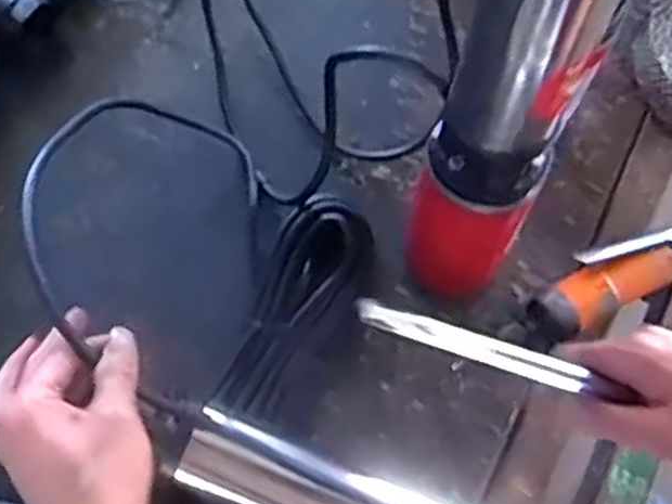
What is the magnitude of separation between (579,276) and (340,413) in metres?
0.21

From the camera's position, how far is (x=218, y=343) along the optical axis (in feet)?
2.19

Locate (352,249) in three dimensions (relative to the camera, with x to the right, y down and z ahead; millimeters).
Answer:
(12, -2, 647)

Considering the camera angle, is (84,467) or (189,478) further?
(189,478)

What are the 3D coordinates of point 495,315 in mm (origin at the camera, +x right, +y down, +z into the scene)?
(124, 49, 668)

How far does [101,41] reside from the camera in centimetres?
78.3

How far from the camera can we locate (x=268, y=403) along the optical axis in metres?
0.62

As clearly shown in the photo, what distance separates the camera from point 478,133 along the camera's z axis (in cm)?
46.9

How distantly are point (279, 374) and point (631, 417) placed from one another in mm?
258

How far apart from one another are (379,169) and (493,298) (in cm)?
14.5

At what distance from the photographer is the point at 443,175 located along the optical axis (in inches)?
20.58

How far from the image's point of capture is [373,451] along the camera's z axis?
0.63m

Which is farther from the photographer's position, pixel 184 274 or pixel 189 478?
pixel 184 274

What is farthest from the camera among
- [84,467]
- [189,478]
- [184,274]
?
[184,274]

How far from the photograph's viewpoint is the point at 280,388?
0.63 metres

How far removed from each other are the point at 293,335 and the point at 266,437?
0.322ft

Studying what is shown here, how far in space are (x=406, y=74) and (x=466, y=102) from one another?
312mm

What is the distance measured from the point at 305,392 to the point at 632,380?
0.24 m

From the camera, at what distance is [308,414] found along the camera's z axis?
63.1cm

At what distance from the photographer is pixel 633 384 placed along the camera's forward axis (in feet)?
1.57

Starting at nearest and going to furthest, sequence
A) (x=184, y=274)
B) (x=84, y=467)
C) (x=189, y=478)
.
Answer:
(x=84, y=467) < (x=189, y=478) < (x=184, y=274)

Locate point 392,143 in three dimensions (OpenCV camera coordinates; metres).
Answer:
(0.048, -0.094, 0.729)
